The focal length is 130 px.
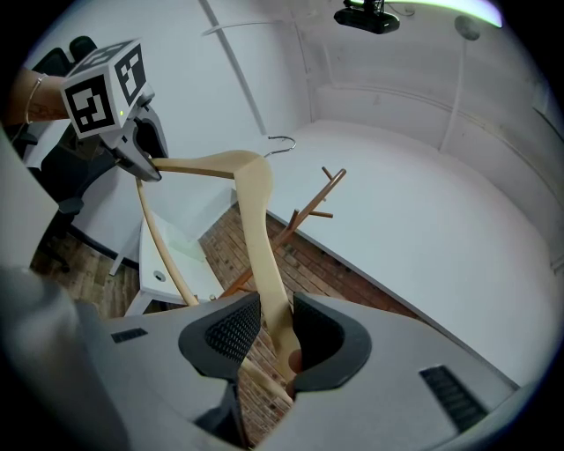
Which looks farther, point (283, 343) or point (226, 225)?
point (226, 225)

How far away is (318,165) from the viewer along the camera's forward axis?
106.8 centimetres

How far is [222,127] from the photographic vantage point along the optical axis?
97.7 centimetres

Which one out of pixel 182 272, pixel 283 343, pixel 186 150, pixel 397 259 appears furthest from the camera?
pixel 186 150

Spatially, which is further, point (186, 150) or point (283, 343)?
point (186, 150)

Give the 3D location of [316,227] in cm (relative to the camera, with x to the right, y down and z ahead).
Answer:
(20.6, 1.7, 77.1)

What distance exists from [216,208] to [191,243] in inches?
18.26

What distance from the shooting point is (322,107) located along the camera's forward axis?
1460 mm

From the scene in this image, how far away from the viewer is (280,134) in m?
1.40

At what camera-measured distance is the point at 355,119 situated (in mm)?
1312

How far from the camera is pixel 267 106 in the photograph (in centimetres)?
111.4

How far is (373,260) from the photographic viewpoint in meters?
0.58

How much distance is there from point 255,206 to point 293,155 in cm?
134.0

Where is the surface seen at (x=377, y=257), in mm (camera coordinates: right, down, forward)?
(481, 165, 577)

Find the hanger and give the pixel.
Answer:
(256,211)

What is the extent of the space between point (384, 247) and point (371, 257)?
9.7 centimetres

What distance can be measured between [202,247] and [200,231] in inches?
7.40

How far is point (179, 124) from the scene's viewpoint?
2.416 ft
